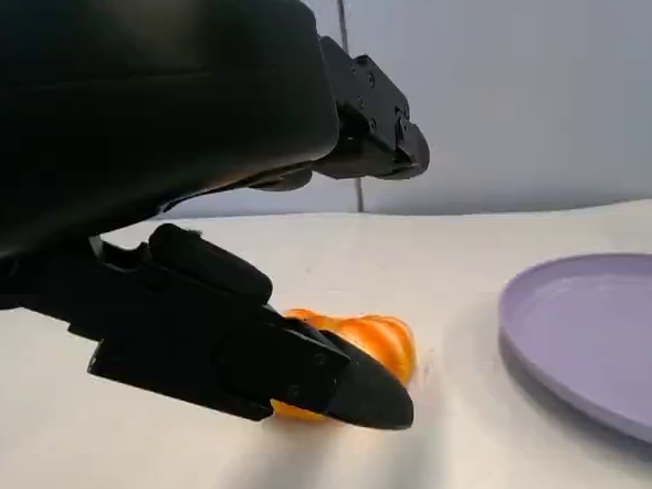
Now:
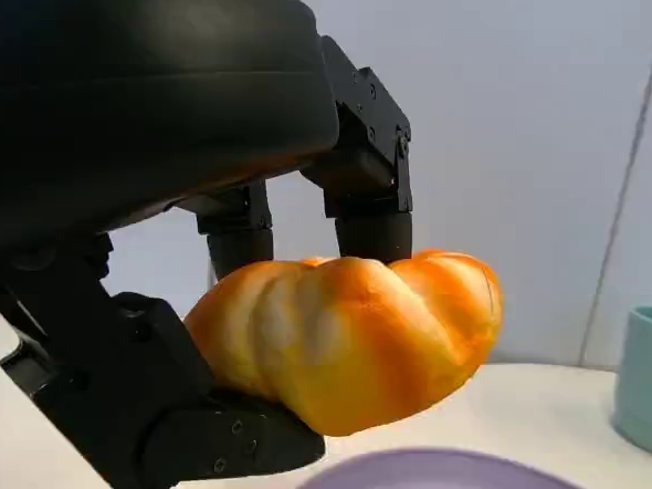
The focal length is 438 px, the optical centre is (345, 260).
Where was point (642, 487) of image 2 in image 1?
out of view
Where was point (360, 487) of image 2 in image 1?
[547, 286]
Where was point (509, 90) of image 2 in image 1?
out of view
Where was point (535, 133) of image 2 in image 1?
out of view
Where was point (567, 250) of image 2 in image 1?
out of view
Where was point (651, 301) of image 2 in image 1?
out of view
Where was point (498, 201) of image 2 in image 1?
[610, 58]
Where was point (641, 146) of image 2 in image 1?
out of view
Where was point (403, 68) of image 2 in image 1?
out of view
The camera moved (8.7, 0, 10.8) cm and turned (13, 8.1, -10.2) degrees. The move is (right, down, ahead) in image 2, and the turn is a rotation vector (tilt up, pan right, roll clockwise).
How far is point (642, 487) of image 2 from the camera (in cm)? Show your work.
Match in image 1: out of view, so can't triangulate
Depth: about 26.8 cm
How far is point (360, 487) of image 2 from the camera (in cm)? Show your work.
Match in image 1: (547, 286)
Lens distortion: small
Corrected for the turn = (547, 286) rotated by (-13, -8.1, 10.2) degrees = (467, 415)
Shift in x = 467 - 360 = 107 px
Pixels from centre = 467 - 345 = 122 px
Depth = (focal length * move right - pixels from centre * move ahead) / shift = (438 * 8.7 - 122 * 10.8) / 107 = (3810.6 - 1317.6) / 107 = 2493 / 107 = 23.3 cm
